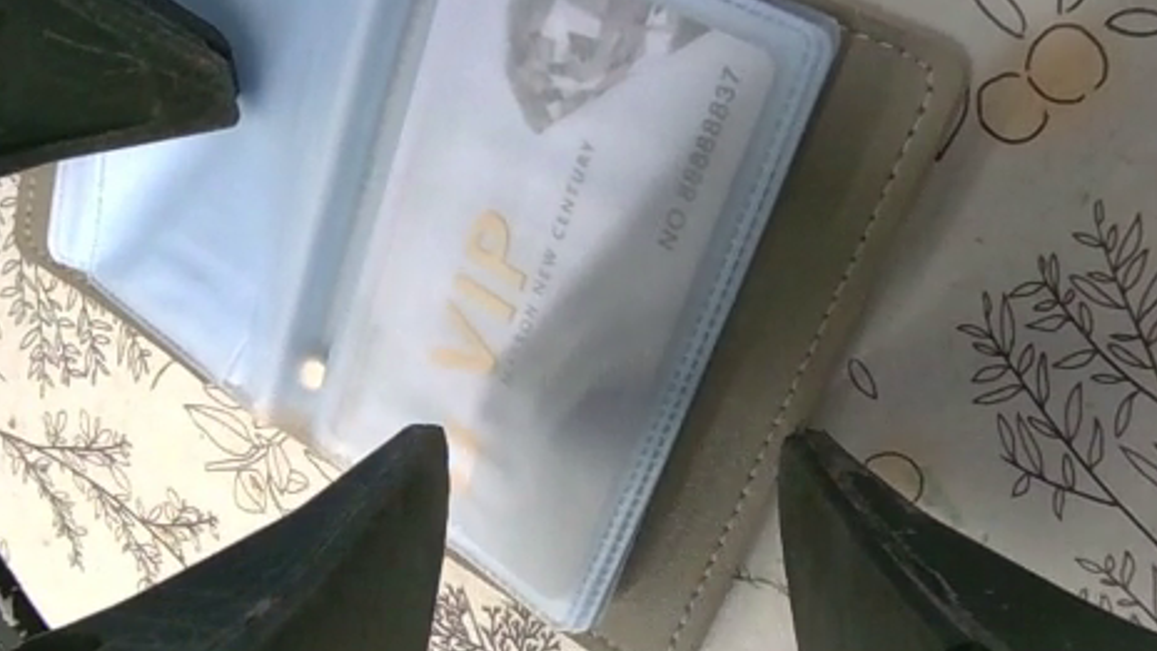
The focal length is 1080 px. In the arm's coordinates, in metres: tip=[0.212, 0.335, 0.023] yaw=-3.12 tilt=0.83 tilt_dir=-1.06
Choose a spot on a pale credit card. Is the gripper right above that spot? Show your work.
Pale credit card: pixel (574, 245)
Spot straight below the gripper: (648, 433)
Offset right in the picture ≈ -0.010 m
Offset up in the picture ≈ 0.028 m
Picture right, in the arm's axes = (cos(yaw), sin(yaw)) = (cos(-3.12), sin(-3.12)) = (-1.000, -0.022)
Picture up, in the arm's axes = (-sin(yaw), cos(yaw)) = (0.022, -1.000)
Move = offset right * picture right + offset up * picture up = -0.010 * (-1.000, -0.022) + 0.028 * (0.022, -1.000) = (0.011, -0.028) m
New position = tip + move = (0.212, 0.335) + (0.011, -0.028) = (0.223, 0.307) m
Distance to move = sqrt(0.011^2 + (-0.028)^2) = 0.030 m
Lined up (within 0.02 m)? 0.030 >= 0.02, so no
